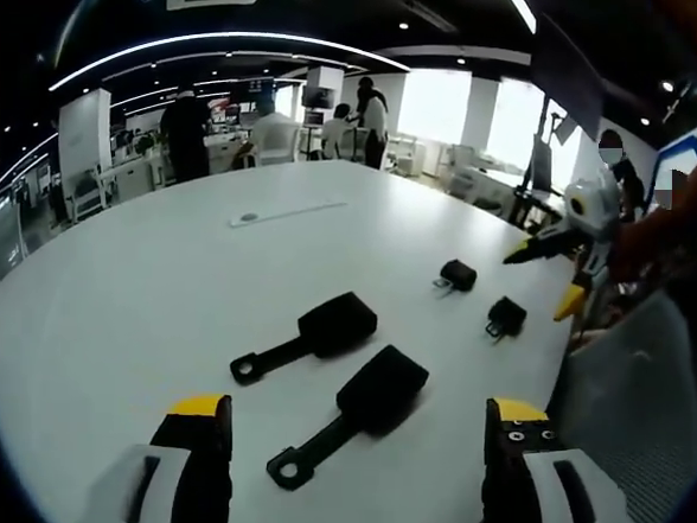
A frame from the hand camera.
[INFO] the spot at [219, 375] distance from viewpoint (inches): 8.1
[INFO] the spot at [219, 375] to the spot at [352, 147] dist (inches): 126.7
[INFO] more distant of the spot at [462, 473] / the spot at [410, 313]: spot at [410, 313]
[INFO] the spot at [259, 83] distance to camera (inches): 102.3
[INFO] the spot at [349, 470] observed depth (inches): 5.7
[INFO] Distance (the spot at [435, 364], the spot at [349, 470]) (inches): 5.7
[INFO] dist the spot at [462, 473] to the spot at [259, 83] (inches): 149.3
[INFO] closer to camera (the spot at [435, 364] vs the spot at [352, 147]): spot at [435, 364]
